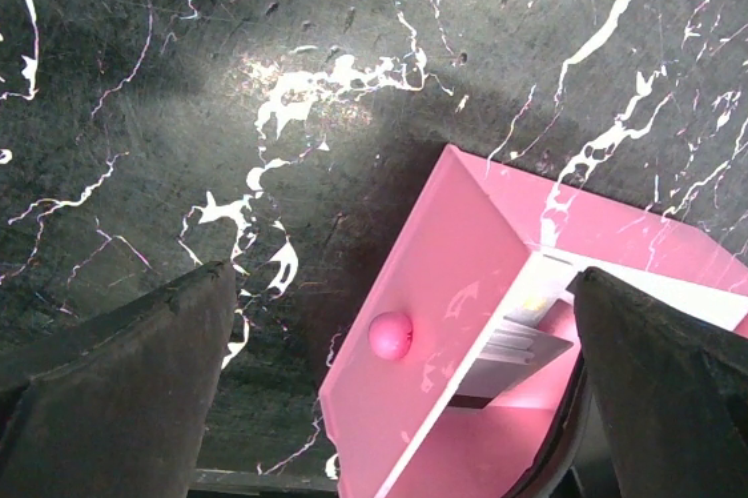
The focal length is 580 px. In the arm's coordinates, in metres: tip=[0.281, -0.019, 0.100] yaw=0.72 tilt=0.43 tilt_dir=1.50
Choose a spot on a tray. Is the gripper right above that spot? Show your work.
Tray: pixel (443, 270)
Going straight down, the gripper lands at: (333, 137)
Error right in the picture ≈ 0.031 m
Error up in the picture ≈ -0.042 m
Picture right, in the arm's axes = (cos(yaw), sin(yaw)) = (cos(0.72), sin(0.72)) = (0.752, 0.659)
Picture up, in the arm's axes = (-sin(yaw), cos(yaw)) = (-0.659, 0.752)
Move = error right × picture right + error up × picture up = 0.031 × (0.752, 0.659) + (-0.042) × (-0.659, 0.752) = (0.051, -0.011) m
New position = tip + move = (0.281, -0.019) + (0.051, -0.011) = (0.332, -0.030) m
Length of the move = √(0.051² + (-0.011)²) = 0.052 m
Lined up (within 0.02 m)? 0.052 ≥ 0.02, so no
